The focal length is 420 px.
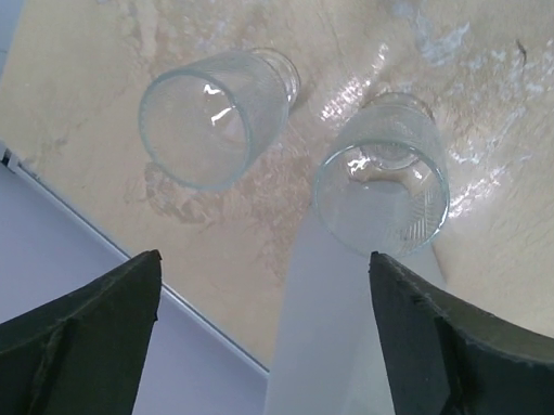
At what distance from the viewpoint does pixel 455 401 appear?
0.075 metres

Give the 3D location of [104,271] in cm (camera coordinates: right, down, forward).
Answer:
(-19.5, 7.2, 48.3)

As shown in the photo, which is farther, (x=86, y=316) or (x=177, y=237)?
(x=177, y=237)

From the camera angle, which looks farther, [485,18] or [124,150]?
[124,150]

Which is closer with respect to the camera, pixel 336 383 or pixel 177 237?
pixel 336 383

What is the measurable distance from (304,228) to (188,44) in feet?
0.553

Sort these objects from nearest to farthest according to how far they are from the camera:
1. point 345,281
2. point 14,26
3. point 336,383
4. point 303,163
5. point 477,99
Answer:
point 336,383
point 345,281
point 477,99
point 303,163
point 14,26

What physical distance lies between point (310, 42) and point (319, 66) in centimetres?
1.8

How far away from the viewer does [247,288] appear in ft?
1.388

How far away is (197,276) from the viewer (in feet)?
1.437

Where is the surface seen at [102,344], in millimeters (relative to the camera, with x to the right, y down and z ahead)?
(-41, 32, 100)

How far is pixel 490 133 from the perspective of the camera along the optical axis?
0.926 ft

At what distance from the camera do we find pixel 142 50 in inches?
13.27

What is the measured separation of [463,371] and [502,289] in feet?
0.996

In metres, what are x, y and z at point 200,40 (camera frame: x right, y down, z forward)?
(-0.059, -0.127, 0.318)

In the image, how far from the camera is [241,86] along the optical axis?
219mm

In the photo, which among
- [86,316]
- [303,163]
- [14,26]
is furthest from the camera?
[14,26]

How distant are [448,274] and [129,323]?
0.951 ft

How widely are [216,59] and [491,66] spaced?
174 mm

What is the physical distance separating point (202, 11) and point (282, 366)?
249 millimetres

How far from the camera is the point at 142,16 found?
323mm

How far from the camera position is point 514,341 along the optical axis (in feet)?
0.234

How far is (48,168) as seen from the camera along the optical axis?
434 mm
